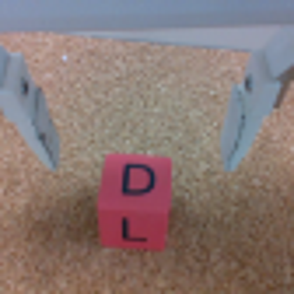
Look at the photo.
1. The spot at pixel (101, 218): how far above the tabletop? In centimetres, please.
approx. 2.6 cm
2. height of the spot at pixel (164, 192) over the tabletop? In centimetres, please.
approx. 3.7 cm
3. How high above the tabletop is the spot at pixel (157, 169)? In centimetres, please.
approx. 3.8 cm
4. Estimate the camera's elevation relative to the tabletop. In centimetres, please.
approx. 17.6 cm
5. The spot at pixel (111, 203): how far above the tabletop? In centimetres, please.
approx. 3.6 cm
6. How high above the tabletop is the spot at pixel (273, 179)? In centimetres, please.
approx. 0.0 cm
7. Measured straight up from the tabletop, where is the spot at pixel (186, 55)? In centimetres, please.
approx. 0.0 cm
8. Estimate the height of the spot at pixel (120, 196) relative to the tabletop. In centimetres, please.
approx. 3.7 cm
